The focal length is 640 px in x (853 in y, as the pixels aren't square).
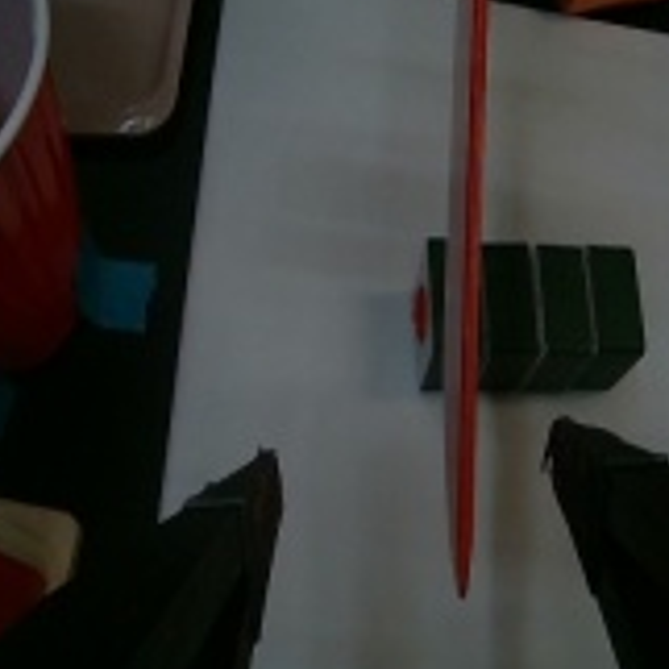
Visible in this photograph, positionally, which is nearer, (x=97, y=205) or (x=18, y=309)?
(x=18, y=309)

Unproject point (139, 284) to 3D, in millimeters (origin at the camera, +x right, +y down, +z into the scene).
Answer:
(-93, -18, 321)

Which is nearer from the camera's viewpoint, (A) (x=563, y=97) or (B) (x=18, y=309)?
(B) (x=18, y=309)

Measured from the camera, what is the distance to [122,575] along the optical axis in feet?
0.318

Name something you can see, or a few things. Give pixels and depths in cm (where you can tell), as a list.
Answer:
- knife [467, 243]
- dark green sushi roll [538, 309]: 28.3 cm

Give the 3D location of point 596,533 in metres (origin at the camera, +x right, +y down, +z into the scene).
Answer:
(0.050, 0.029, 0.118)

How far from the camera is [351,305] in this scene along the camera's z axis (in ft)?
1.056

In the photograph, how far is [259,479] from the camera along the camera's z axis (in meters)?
0.130

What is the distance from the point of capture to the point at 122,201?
1.096 ft

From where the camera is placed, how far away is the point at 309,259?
32.8 cm

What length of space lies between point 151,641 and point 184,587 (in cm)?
1.0

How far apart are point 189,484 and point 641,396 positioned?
224mm

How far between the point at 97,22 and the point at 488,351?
245 millimetres

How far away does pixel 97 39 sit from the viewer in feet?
1.160

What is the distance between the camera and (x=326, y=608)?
0.911 ft

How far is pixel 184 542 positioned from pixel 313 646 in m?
0.185

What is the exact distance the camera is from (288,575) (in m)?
0.282
